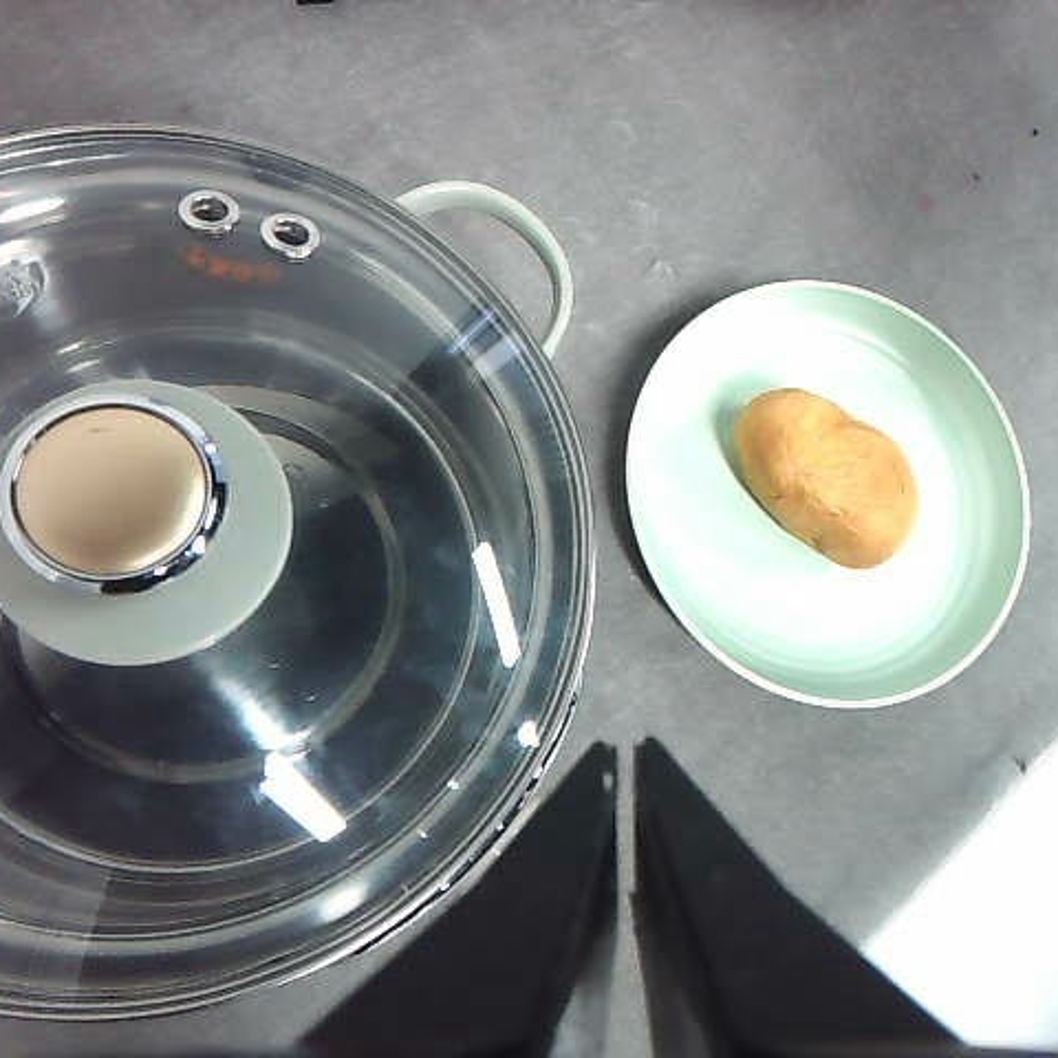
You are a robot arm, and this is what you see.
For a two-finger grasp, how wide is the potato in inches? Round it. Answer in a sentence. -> I'd estimate 2 inches.
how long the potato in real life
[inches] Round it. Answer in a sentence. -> It comes to about 4 inches.
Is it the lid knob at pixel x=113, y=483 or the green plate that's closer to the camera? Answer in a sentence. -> The lid knob is in front.
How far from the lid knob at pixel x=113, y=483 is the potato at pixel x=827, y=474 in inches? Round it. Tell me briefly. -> Around 12 inches.
